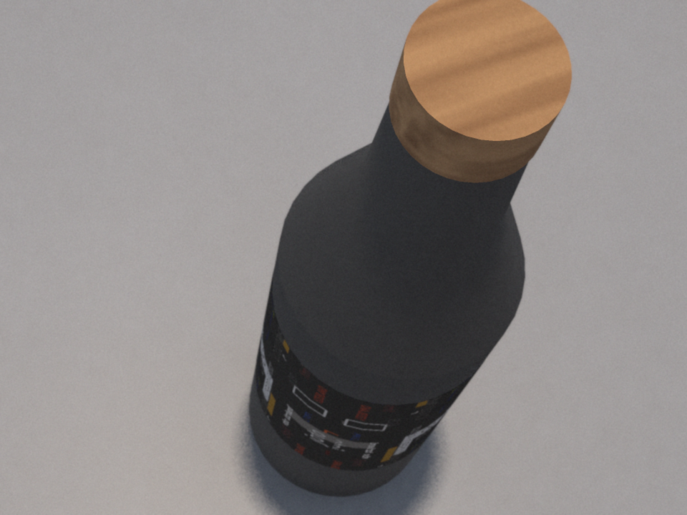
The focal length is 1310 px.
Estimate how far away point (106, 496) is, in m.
0.422
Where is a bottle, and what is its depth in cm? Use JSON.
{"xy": [406, 252], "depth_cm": 27.2}
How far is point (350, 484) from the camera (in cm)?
41.3
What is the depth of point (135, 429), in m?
0.432
